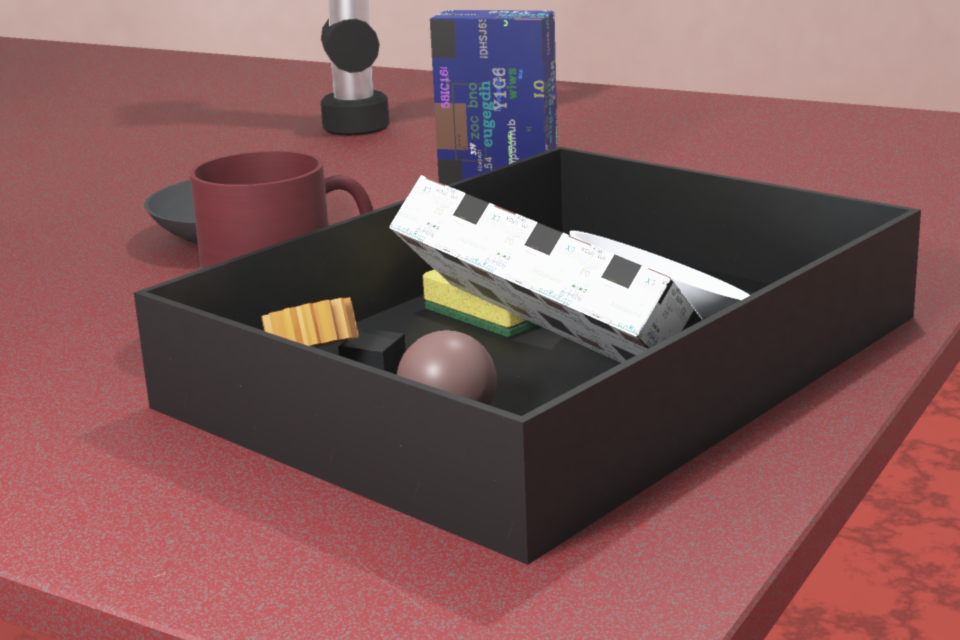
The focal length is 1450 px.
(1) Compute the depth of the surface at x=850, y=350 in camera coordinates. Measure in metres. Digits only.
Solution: 0.906
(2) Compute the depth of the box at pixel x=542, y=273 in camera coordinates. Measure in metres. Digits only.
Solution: 0.836
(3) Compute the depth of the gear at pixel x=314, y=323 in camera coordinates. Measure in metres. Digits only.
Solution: 0.840
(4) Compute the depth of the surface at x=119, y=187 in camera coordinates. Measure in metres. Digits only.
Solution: 1.355
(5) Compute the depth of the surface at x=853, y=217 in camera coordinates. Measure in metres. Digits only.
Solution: 0.969
